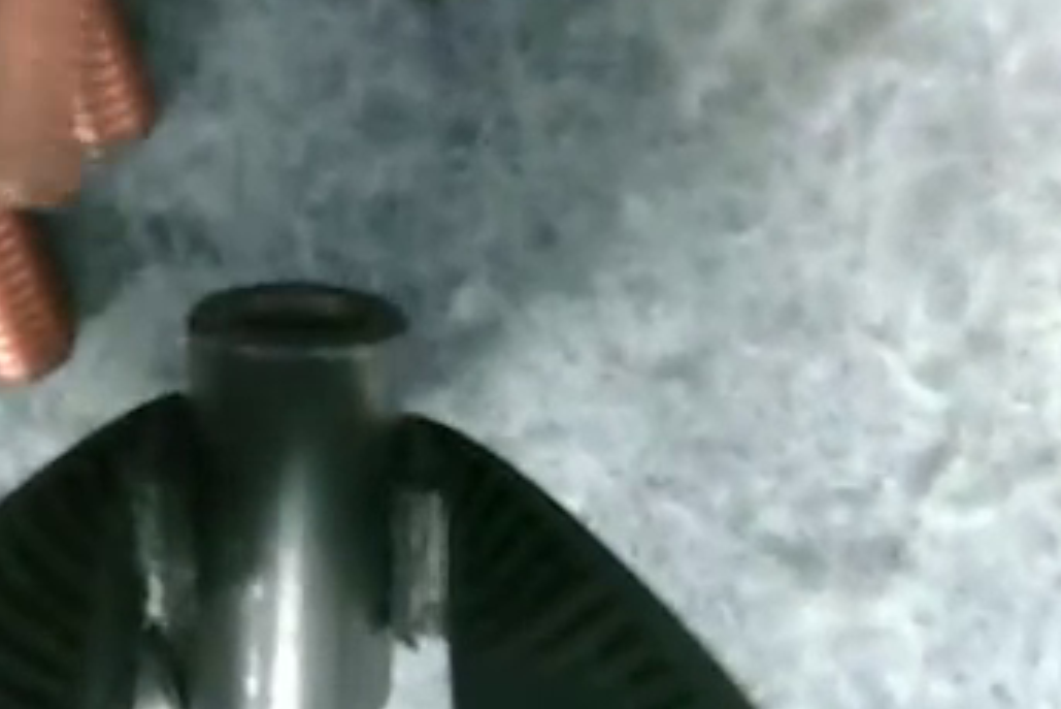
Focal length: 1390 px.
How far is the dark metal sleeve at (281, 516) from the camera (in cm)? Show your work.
Actual size ~ 1.6 cm
Edge pixels: (197, 516), (389, 518)
Apparent size = sqrt((389 - 197)**2 + (518 - 516)**2) = 192 px
Distance = focal length * actual size / apparent size = 1390 * 1.6 / 192 = 11.6 cm
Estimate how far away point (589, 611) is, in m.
0.100
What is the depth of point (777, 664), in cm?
14.2
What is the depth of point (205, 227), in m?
0.126
